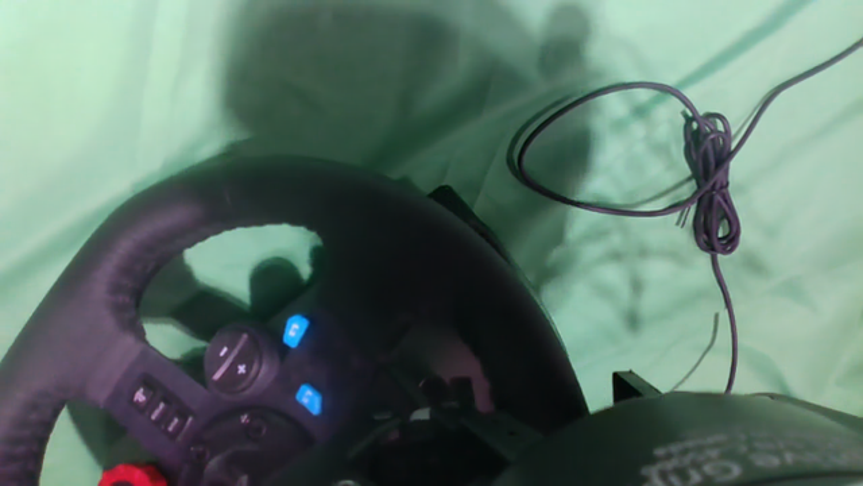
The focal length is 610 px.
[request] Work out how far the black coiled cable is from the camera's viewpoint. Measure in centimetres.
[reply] About 39.0 cm.
